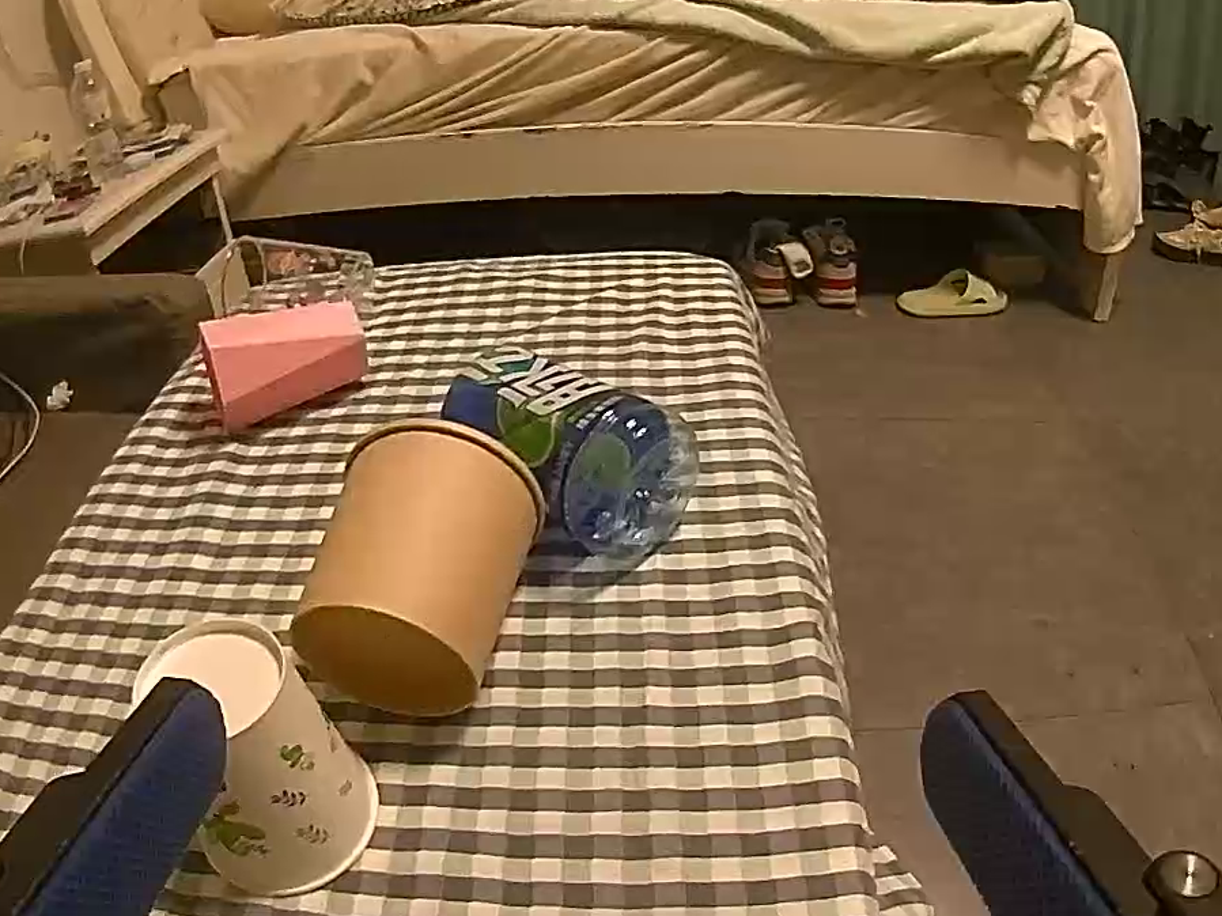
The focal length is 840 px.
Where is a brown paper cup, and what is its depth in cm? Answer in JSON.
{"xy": [438, 513], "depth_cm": 30.0}
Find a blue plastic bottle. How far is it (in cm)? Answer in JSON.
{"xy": [612, 458], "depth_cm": 35.2}
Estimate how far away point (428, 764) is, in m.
0.294
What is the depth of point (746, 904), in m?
0.240
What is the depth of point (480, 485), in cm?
31.5
